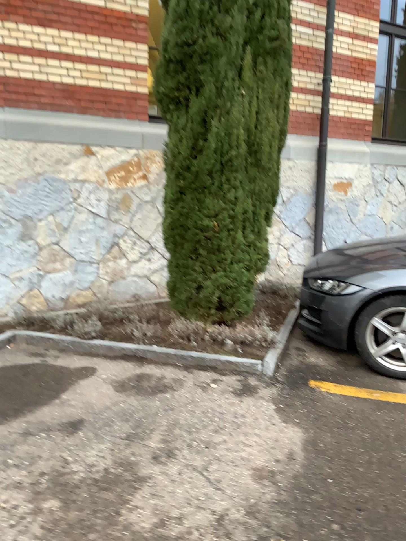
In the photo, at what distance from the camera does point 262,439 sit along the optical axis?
8.06 feet

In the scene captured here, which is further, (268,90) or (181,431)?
(268,90)

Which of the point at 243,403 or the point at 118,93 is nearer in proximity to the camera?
the point at 243,403

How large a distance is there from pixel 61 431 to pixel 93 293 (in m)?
2.37

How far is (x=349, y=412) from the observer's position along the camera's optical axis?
274 cm

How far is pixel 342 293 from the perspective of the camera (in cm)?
338

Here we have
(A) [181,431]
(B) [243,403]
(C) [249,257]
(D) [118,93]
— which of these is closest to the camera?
(A) [181,431]

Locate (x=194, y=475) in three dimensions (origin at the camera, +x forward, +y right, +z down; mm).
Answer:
(2160, -36, 1011)

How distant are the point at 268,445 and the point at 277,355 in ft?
3.32

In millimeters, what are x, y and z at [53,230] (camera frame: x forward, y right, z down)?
(4512, -1494, -342)

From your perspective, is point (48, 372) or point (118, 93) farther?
point (118, 93)

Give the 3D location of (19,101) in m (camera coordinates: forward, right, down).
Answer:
(4.25, -1.73, -1.54)

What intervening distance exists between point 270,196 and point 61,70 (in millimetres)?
2442

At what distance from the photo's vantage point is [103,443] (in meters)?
2.39

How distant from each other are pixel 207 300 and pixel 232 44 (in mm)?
1956

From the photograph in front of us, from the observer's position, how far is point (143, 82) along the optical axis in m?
4.80

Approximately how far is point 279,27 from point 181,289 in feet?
7.02

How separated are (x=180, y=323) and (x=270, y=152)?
1595 mm

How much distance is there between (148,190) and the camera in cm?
497

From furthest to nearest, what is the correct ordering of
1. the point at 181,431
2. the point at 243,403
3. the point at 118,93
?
the point at 118,93, the point at 243,403, the point at 181,431

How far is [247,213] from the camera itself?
3562mm

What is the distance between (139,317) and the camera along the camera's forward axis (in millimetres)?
3977

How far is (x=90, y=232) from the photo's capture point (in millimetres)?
4691
